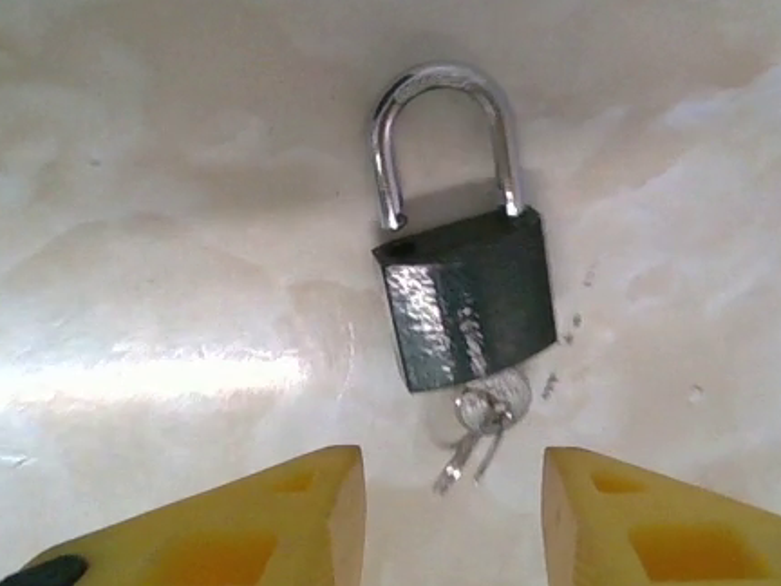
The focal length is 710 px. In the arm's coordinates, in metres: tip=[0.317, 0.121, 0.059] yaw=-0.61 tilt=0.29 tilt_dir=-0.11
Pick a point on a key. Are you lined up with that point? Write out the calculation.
Key: pixel (487, 420)
Going straight down, the gripper lands at: (394, 337)
Gap right in the image ≈ 0.022 m
Gap up in the image ≈ -0.028 m
Image right, in the arm's axes = (cos(yaw), sin(yaw)) = (cos(-0.61), sin(-0.61)) = (0.820, -0.573)
Image up, in the arm's axes = (-sin(yaw), cos(yaw)) = (0.573, 0.820)
Move = gap right · image right + gap up · image up = 0.022 · (0.820, -0.573) + (-0.028) · (0.573, 0.820) = (0.002, -0.036) m
New position = tip + move = (0.317, 0.121) + (0.002, -0.036) = (0.319, 0.085) m
Distance to move = √(0.002² + (-0.036)²) = 0.036 m
Lined up (within 0.02 m)? 0.036 ≥ 0.02, so no
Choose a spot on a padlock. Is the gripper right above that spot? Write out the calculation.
Padlock: pixel (469, 301)
Going straight down, the gripper lands at: (394, 337)
Gap right in the image ≈ 0.014 m
Gap up in the image ≈ 0.008 m
Image right, in the arm's axes = (cos(yaw), sin(yaw)) = (cos(-0.61), sin(-0.61)) = (0.820, -0.573)
Image up, in the arm's axes = (-sin(yaw), cos(yaw)) = (0.573, 0.820)
Move = gap right · image right + gap up · image up = 0.014 · (0.820, -0.573) + 0.008 · (0.573, 0.820) = (0.016, -0.001) m
New position = tip + move = (0.317, 0.121) + (0.016, -0.001) = (0.333, 0.120) m
Distance to move = √(0.016² + (-0.001)²) = 0.016 m
Lined up (within 0.02 m)? 0.016 < 0.02, so yes
